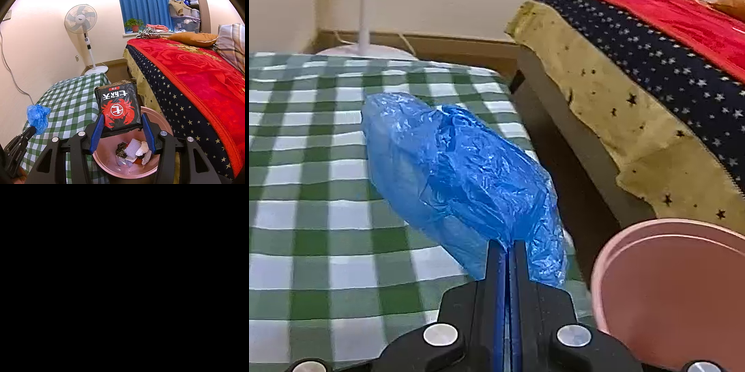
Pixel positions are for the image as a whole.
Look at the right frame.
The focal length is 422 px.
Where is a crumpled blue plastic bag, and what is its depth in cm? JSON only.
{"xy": [460, 180], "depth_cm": 12.6}
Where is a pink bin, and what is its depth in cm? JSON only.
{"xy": [706, 323], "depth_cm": 41.0}
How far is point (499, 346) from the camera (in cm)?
8.1
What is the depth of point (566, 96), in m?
0.892
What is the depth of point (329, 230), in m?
0.296
